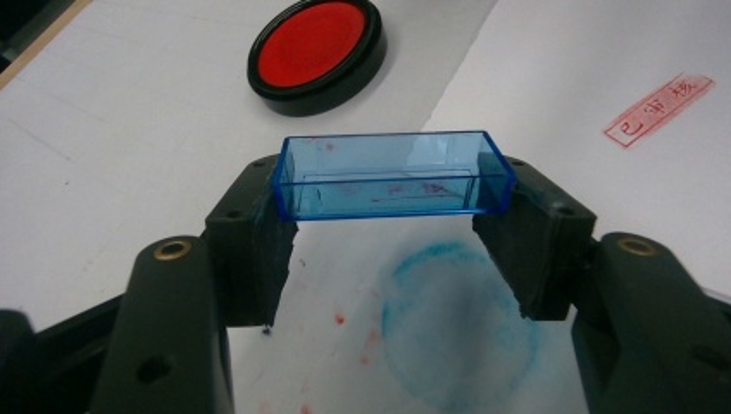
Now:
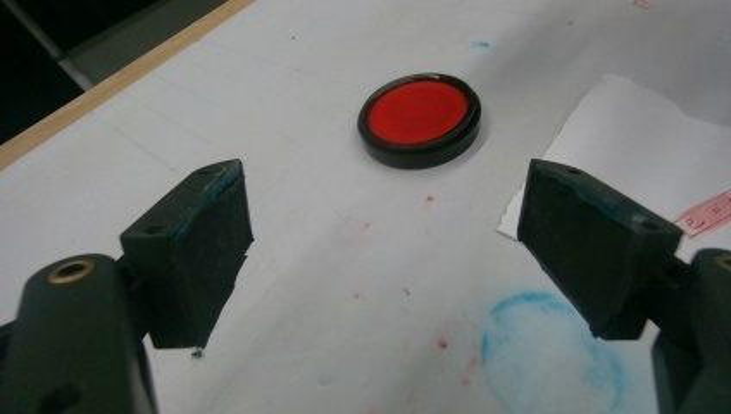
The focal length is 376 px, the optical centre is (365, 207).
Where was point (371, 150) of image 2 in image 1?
[264, 101]
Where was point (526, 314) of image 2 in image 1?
[432, 272]
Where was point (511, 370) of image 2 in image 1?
[413, 340]
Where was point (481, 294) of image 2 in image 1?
[383, 254]
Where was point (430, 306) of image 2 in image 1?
[327, 276]
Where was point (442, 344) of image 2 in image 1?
[339, 319]
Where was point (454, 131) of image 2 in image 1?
[349, 60]
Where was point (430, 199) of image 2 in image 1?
[330, 147]
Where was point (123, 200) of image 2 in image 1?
[20, 203]
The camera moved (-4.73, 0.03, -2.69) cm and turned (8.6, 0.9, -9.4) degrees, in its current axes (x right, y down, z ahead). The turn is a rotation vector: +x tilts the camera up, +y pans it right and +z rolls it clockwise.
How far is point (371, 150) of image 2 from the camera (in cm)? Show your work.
Same point in image 1: (264, 101)
Lens distortion: small
Corrected for the turn = (264, 101) rotated by (-8.6, -0.9, 9.4) degrees = (275, 144)
Disparity in x = 275 − 371 = -96 px
Pixels from centre = 275 − 365 = -90 px
Depth = (focal length × move right − pixels from centre × move ahead) / disparity = (376 × (-4.73) − (-90) × (-2.69)) / (-96) = (-1778.48 − 242.1) / (-96) = -2020.58 / (-96) = 21.0 cm
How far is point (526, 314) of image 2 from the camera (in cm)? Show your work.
Same point in image 1: (432, 272)
Lens distortion: small
Corrected for the turn = (432, 272) rotated by (-8.6, -0.9, 9.4) degrees = (412, 342)
Disparity in x = 412 − 526 = -114 px
Pixels from centre = 412 − 365 = 47 px
Depth = (focal length × move right − pixels from centre × move ahead) / disparity = (376 × (-4.73) − 47 × (-2.69)) / (-114) = (-1778.48 − (-126.43)) / (-114) = -1652.05 / (-114) = 14.5 cm
